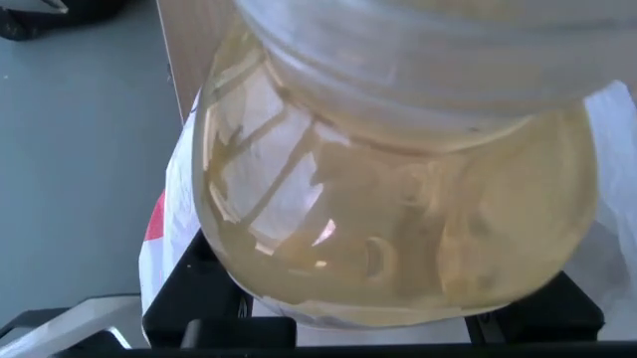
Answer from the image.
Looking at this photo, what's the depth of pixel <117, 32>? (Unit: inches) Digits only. 53.9
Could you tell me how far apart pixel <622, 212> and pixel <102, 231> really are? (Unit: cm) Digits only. 107.8
